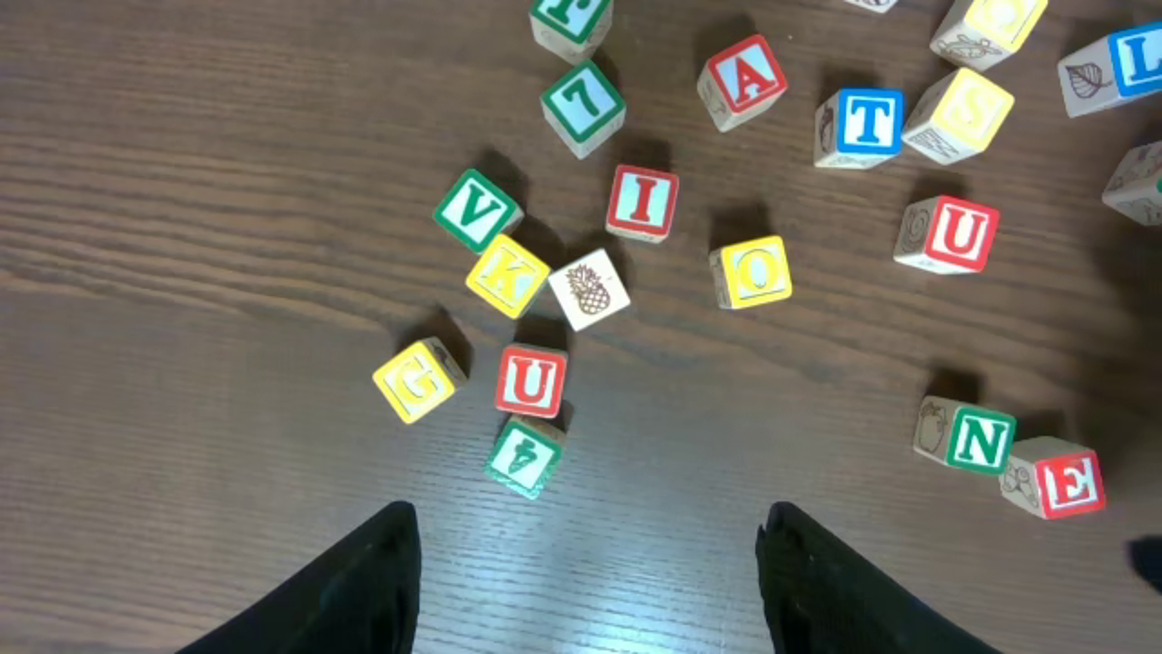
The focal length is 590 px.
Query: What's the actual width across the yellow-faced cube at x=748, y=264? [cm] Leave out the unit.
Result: 3.3
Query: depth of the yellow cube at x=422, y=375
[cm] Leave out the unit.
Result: 28.1
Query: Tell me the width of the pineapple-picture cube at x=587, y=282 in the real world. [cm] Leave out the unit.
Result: 3.0
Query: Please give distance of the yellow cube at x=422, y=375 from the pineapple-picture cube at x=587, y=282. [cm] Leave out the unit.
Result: 9.0
